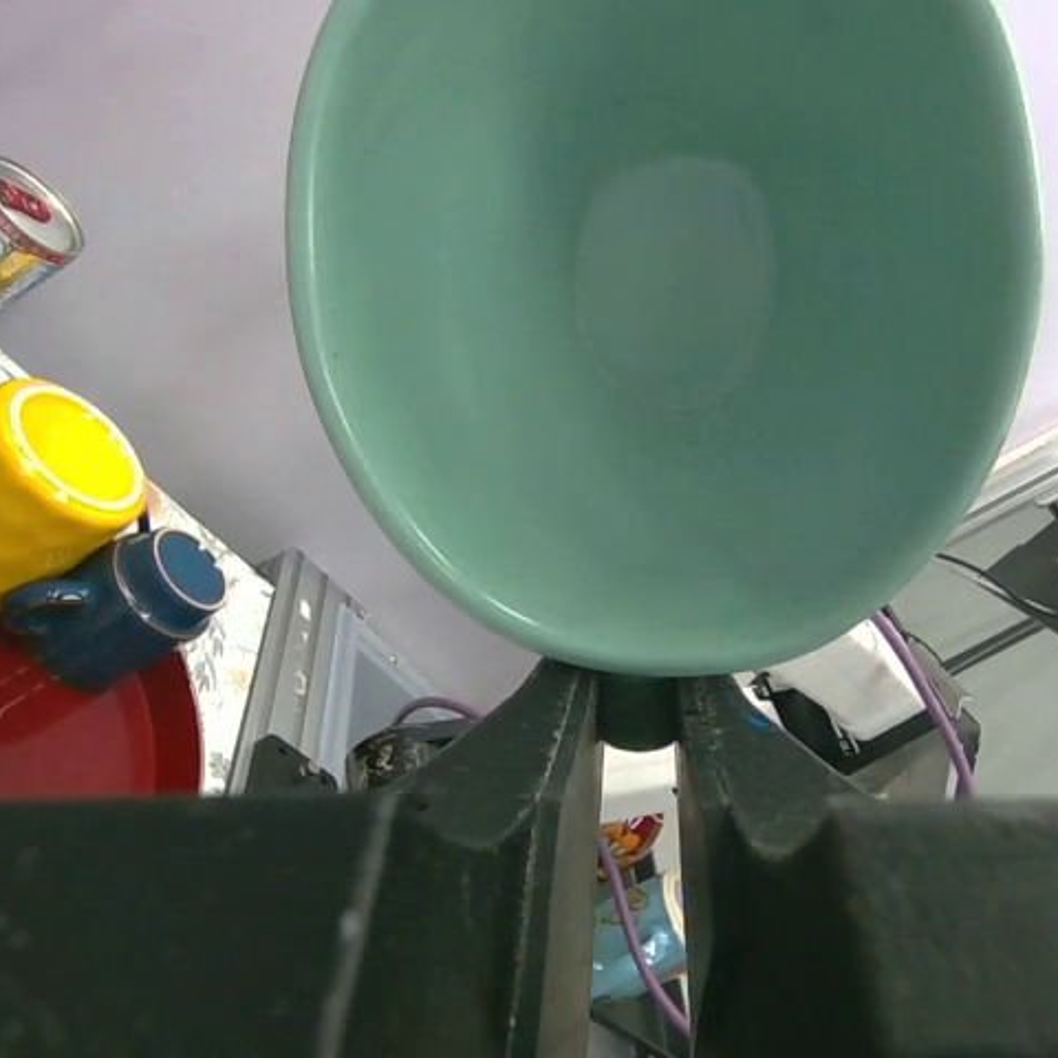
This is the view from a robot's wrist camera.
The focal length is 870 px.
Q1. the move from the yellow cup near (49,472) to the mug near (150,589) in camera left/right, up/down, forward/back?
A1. 2.2 cm to the right, 5.5 cm down, 4.1 cm forward.

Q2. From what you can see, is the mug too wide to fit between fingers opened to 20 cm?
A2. No.

